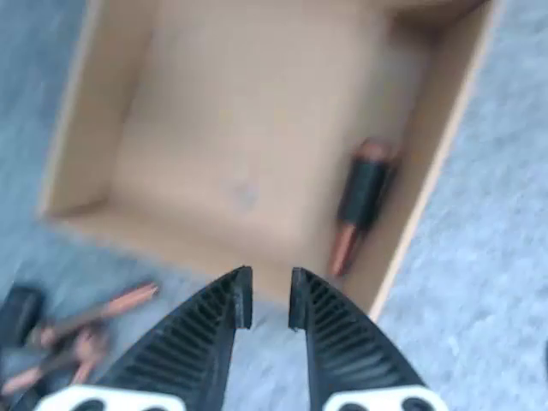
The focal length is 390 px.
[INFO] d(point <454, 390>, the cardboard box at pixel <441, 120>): 16 cm
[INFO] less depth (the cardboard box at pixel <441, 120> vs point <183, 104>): the cardboard box at pixel <441, 120>
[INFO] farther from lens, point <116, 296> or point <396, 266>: point <116, 296>
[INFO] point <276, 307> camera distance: 22 cm
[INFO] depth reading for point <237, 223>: 21 cm
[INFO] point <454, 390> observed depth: 23 cm
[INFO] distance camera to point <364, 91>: 20 cm
